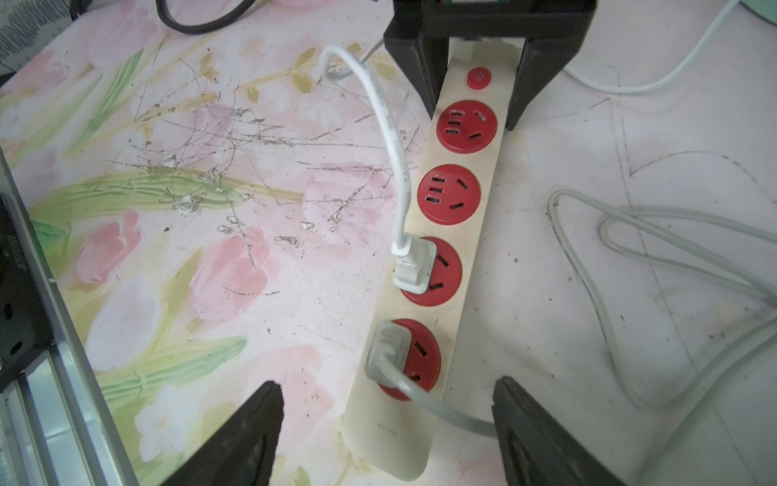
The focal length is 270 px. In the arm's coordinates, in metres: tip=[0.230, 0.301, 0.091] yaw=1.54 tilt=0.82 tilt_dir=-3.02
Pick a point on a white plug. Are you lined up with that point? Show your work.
White plug: at (414, 267)
Spot straight below the gripper: (393, 386)
Error right in the image ≈ 0.010 m
Error up in the image ≈ 0.047 m
Image right, in the arm's axes = (cos(yaw), sin(yaw)) = (cos(1.54), sin(1.54)) = (0.031, 1.000)
Image up, in the arm's axes = (-sin(yaw), cos(yaw)) = (-1.000, 0.031)
Move = error right · image right + error up · image up = 0.010 · (0.031, 1.000) + 0.047 · (-1.000, 0.031) = (-0.047, 0.011) m
Target = tip + move = (0.230, 0.301) + (-0.047, 0.011) = (0.183, 0.312) m
Distance to move = √((-0.047)² + 0.011²) = 0.048 m
Lined up (within 0.02 m)? 0.048 ≥ 0.02, so no
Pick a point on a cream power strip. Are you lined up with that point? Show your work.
Cream power strip: at (400, 438)
Spot straight below the gripper: (393, 386)
Error right in the image ≈ -0.001 m
Error up in the image ≈ -0.025 m
Image right, in the arm's axes = (cos(yaw), sin(yaw)) = (cos(1.54), sin(1.54)) = (0.031, 1.000)
Image up, in the arm's axes = (-sin(yaw), cos(yaw)) = (-1.000, 0.031)
Move = error right · image right + error up · image up = -0.001 · (0.031, 1.000) + (-0.025) · (-1.000, 0.031) = (0.025, -0.002) m
Target = tip + move = (0.230, 0.301) + (0.025, -0.002) = (0.255, 0.299) m
Distance to move = √(0.025² + (-0.002)²) = 0.025 m
Lined up (within 0.02 m)? 0.025 ≥ 0.02, so no
